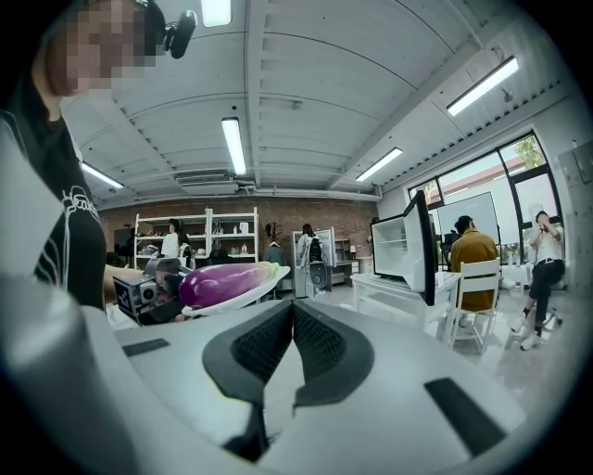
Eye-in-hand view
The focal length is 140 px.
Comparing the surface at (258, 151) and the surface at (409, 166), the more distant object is the surface at (409, 166).
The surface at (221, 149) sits 7.1 ft from the camera.
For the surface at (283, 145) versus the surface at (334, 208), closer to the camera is the surface at (283, 145).
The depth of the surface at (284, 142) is 7.3 ft.
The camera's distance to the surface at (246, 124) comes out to 5.7 ft.
